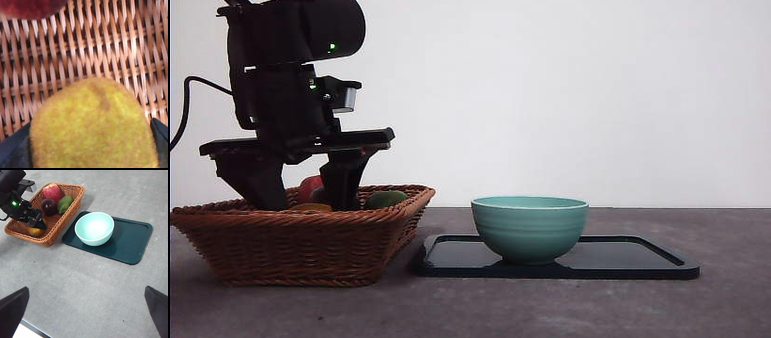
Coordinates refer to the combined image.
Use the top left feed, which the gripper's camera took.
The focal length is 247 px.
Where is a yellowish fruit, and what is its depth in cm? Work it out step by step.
Pixel: (93, 137)
Edge pixels: (30, 137), (153, 137)
Size in the image = 153 − 30 = 123 px
True size ≈ 5.1 cm
Depth = focal length × true size ÷ size in the image = 247 × 5.1 ÷ 123 = 10.2 cm
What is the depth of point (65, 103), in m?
0.100
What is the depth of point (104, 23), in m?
0.148
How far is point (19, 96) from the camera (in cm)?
14.8
